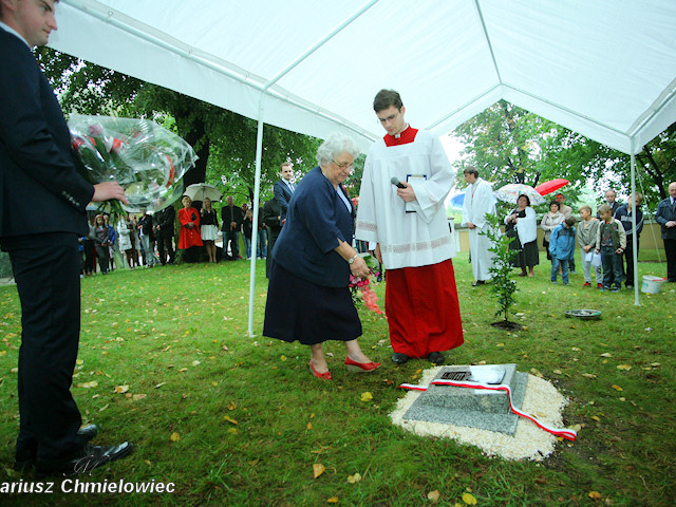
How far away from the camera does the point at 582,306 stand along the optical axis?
232 inches

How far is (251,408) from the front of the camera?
2954mm

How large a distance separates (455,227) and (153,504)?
21729 mm

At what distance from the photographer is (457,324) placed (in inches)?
147

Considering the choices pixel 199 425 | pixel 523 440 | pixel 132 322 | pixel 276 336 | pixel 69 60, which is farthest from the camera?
pixel 69 60

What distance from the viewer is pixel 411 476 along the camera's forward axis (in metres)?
2.06

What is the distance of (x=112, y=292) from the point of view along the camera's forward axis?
8497 millimetres

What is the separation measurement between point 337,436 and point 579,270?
1107 centimetres

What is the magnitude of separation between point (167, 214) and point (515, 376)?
13.0m

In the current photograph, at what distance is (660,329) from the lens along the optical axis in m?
4.51

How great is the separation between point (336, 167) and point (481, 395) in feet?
6.58

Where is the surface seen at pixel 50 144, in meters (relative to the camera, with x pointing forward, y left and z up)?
(1.87, 1.31, 0.50)

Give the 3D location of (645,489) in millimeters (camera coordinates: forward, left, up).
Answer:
(1872, -1496, -1145)

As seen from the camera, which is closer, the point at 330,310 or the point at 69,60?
the point at 330,310

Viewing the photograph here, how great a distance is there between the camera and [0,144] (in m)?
1.90

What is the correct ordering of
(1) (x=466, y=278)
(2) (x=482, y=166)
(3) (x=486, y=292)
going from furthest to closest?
(2) (x=482, y=166) > (1) (x=466, y=278) > (3) (x=486, y=292)

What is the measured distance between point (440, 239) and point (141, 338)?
3799 mm

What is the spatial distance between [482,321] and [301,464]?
3698 millimetres

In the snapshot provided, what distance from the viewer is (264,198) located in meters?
23.8

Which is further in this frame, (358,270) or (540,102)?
(540,102)

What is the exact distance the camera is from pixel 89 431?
2.53 m

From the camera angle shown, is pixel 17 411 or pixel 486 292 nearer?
pixel 17 411

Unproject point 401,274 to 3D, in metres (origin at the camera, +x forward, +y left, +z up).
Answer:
(3.84, -0.63, -0.20)
